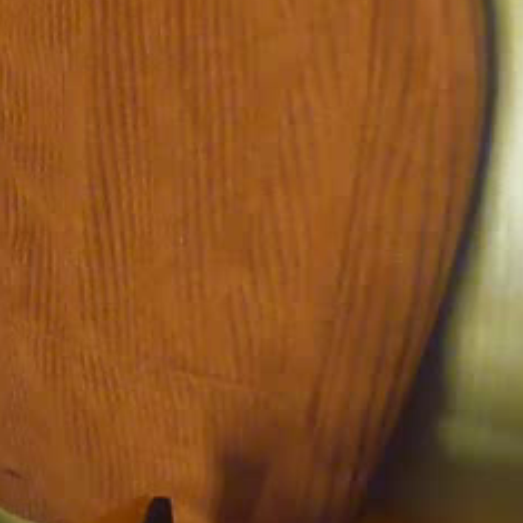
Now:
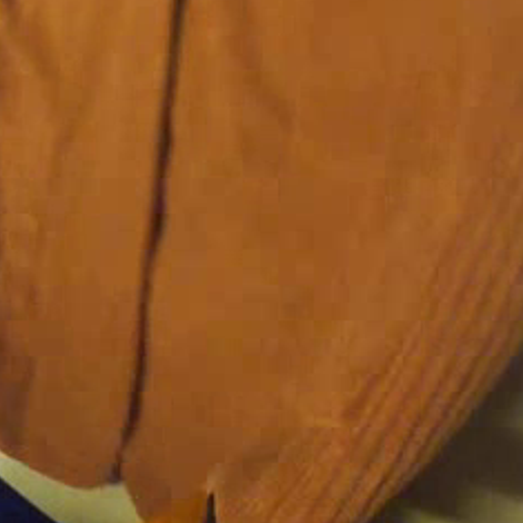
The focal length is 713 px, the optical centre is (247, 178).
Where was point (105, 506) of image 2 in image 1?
out of view
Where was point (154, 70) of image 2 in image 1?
out of view
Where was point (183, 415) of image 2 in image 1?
out of view
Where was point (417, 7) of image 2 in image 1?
out of view
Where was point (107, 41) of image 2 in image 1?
out of view
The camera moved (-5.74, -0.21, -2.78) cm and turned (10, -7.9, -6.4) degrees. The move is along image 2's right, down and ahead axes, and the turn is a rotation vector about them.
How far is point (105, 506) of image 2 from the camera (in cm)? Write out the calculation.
Same point in image 1: out of view, so can't triangulate
Depth by eye ≈ 29.9 cm
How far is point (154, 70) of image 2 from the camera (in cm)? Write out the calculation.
Same point in image 1: out of view, so can't triangulate
Depth by eye ≈ 29.2 cm
